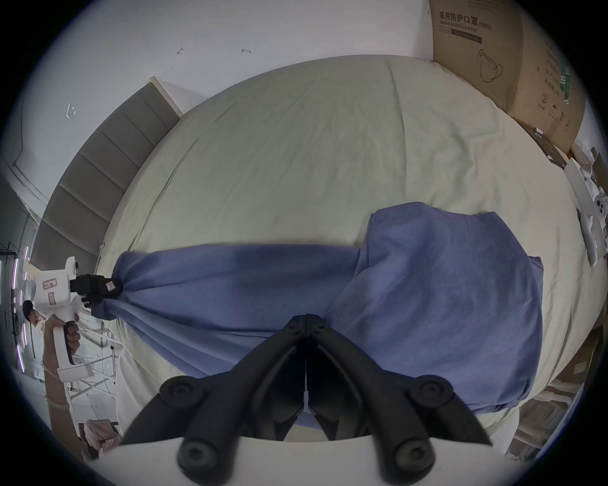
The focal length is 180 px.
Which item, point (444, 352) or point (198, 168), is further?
point (198, 168)

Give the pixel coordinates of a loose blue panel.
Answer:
[444,295]

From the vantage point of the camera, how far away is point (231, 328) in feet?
0.503

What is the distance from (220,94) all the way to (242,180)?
85.0 centimetres

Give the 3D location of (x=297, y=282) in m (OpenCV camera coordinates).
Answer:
(-0.005, 0.034, 0.152)

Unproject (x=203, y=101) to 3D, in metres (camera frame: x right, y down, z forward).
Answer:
(-0.608, -0.861, 0.752)

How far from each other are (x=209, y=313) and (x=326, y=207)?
16.7 cm

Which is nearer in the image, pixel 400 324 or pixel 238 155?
pixel 400 324

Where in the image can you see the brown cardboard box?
[513, 65]

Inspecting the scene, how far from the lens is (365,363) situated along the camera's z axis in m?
0.059

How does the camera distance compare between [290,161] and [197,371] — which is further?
[290,161]

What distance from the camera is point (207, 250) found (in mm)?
191

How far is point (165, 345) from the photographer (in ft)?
0.503

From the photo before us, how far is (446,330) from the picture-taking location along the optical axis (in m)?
0.101

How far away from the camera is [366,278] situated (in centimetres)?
12.4

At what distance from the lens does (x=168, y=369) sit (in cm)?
15.0

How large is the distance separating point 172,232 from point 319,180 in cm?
24.5

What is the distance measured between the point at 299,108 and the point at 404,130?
216 mm

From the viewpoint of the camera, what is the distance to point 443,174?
0.162m
